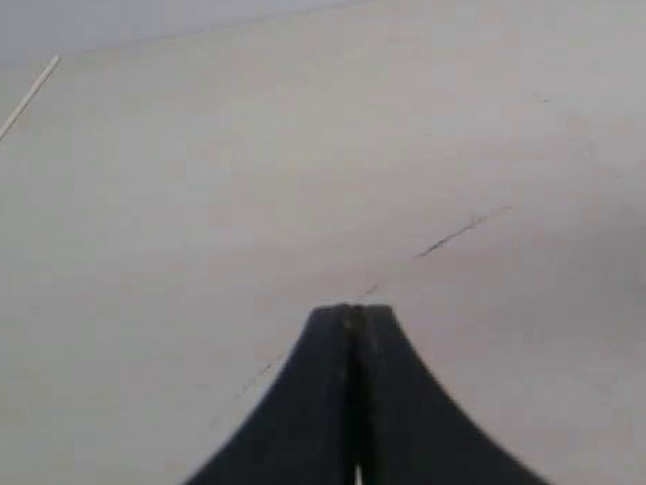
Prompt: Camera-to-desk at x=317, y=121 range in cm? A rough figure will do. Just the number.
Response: 50

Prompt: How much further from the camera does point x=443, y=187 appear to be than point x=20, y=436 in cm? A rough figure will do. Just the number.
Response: 6

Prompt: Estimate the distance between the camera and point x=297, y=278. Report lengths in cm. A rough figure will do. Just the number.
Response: 38

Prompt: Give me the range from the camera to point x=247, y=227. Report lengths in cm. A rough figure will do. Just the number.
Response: 43

